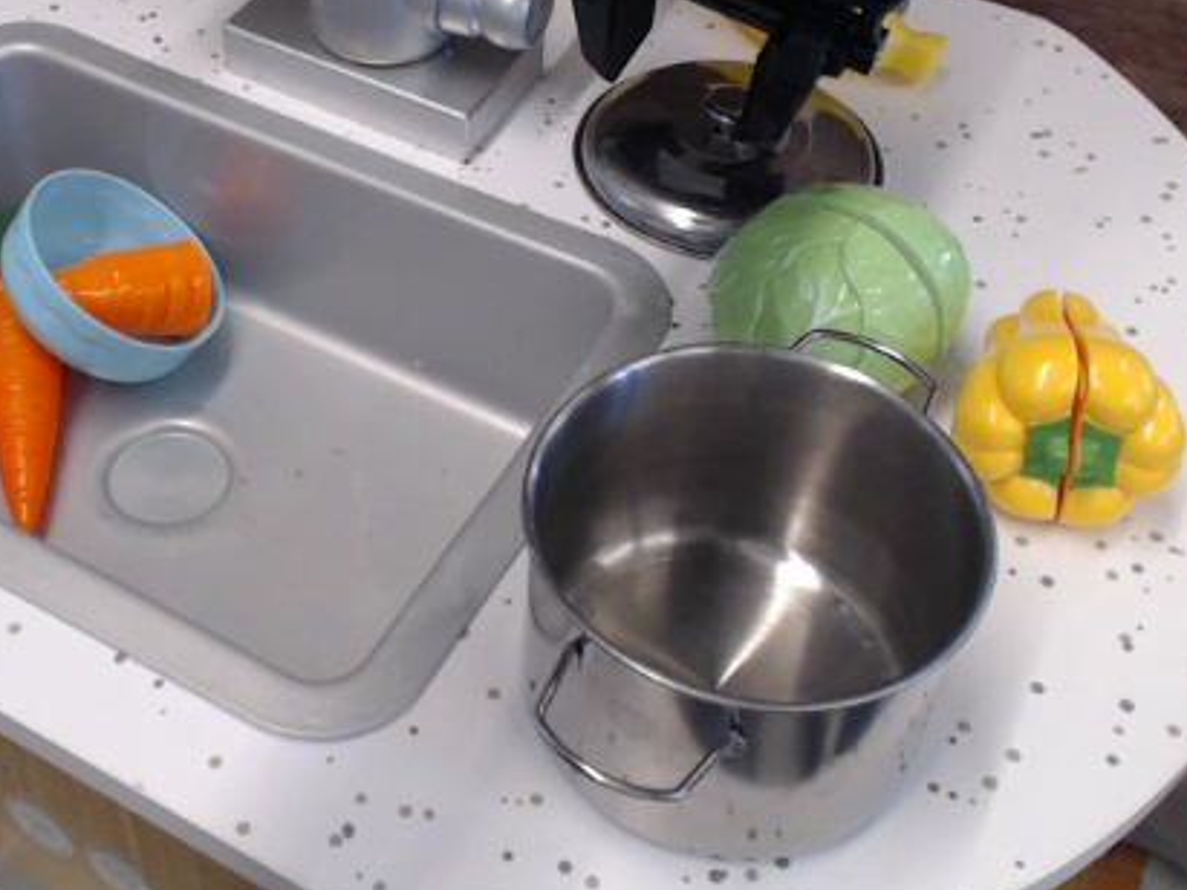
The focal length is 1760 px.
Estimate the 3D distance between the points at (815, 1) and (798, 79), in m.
0.021
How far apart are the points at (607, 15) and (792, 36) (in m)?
0.058
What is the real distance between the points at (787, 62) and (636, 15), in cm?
6.6
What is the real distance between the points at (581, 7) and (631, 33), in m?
0.030
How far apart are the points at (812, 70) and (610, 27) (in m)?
0.064
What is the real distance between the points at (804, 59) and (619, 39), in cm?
6.9
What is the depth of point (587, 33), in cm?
51.3
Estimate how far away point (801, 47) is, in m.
0.467
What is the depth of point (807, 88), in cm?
47.8
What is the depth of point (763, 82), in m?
0.484
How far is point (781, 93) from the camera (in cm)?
48.3
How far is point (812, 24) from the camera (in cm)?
46.8
